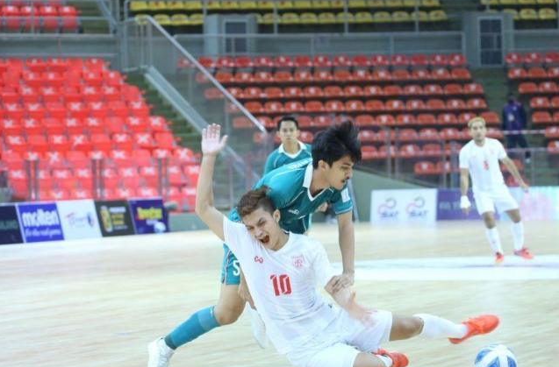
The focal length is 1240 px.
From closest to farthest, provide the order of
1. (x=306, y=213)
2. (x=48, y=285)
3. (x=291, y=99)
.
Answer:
(x=306, y=213)
(x=48, y=285)
(x=291, y=99)

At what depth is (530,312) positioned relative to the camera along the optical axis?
36.6 ft

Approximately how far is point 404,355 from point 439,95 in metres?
28.9

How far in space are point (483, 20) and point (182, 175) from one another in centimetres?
1479

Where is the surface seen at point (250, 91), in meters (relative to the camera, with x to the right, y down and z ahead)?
(-0.83, -2.63, 35.39)

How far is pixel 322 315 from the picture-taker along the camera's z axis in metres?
7.60

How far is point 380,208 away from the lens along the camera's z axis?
1232 inches

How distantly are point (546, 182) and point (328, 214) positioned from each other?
5464 millimetres

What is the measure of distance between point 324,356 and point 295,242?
2.36ft

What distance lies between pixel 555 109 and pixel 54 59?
582 inches

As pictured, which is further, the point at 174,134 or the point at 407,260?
the point at 174,134

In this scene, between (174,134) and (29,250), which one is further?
(174,134)

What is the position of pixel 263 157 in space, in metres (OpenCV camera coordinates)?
(-0.37, -0.61, 28.83)

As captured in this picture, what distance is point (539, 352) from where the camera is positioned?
340 inches

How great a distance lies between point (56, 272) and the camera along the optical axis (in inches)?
682

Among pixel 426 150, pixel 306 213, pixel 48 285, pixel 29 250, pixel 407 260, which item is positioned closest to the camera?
pixel 306 213

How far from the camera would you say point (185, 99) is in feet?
105

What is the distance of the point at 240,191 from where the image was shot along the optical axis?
2845 centimetres

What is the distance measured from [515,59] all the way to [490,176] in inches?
838

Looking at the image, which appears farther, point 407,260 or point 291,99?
point 291,99

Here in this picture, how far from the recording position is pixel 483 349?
24.2 feet

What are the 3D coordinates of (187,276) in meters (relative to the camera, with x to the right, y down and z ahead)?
(-1.20, 1.21, 16.08)

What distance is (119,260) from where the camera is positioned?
19.6 m
